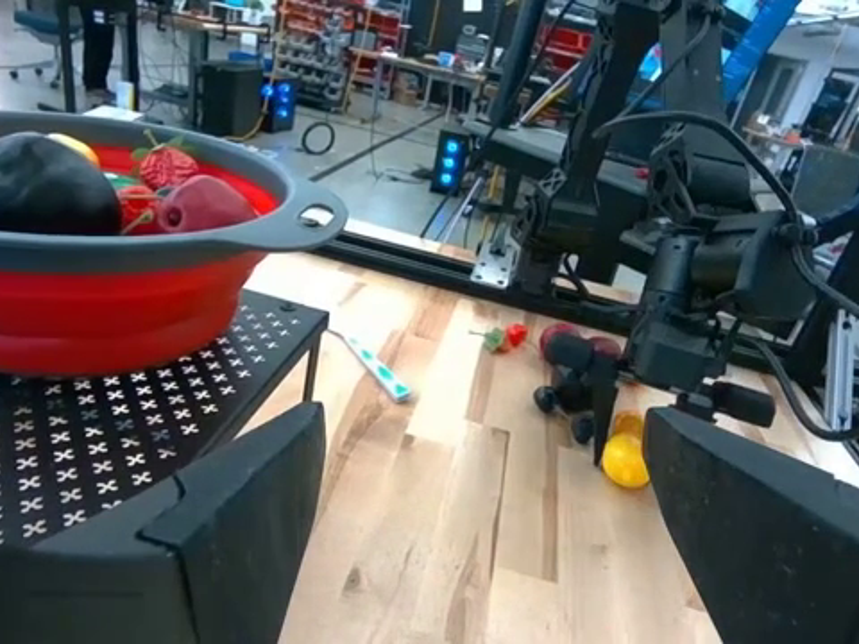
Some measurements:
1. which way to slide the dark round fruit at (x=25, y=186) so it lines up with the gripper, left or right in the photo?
Right.
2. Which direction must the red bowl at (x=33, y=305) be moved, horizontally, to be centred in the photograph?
Right.
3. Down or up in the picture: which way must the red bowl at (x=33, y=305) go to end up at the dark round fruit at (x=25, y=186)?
Up.
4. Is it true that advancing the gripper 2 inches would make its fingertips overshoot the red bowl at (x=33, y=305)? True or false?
False.
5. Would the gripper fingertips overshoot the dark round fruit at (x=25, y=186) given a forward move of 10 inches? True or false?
True.
